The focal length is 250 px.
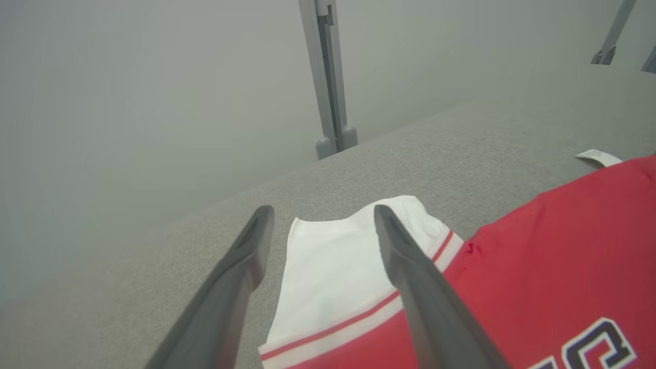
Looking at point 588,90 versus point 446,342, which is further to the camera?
point 588,90

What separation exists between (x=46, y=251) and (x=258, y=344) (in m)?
0.65

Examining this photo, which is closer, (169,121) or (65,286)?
(65,286)

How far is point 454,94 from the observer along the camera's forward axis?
2.272ft

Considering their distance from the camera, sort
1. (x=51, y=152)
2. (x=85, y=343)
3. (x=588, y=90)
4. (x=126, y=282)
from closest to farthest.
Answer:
(x=85, y=343) → (x=126, y=282) → (x=588, y=90) → (x=51, y=152)

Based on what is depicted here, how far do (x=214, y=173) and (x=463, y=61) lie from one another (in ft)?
2.19

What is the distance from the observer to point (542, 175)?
23.4cm

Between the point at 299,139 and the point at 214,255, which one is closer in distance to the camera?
the point at 214,255

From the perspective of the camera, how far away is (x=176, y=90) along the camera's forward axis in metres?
0.43

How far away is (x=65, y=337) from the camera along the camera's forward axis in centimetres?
20.3

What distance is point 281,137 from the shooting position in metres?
0.56

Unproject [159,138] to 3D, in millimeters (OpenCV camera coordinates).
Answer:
(-310, -75, 466)

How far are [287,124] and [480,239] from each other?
0.45m

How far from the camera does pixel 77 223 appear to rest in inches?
19.67

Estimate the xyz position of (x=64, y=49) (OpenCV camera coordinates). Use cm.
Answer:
(-37.3, -18.5, 33.9)

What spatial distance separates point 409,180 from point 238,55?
1.204 feet

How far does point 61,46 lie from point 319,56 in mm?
401

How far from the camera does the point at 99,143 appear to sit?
1.415ft

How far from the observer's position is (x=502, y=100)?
0.37 meters

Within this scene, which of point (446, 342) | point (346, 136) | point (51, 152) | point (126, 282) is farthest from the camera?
point (346, 136)

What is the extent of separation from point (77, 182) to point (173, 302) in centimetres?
42.6

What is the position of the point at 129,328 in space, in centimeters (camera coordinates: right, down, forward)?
(-16.0, 12.2, 19.9)

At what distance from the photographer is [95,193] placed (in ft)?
1.57
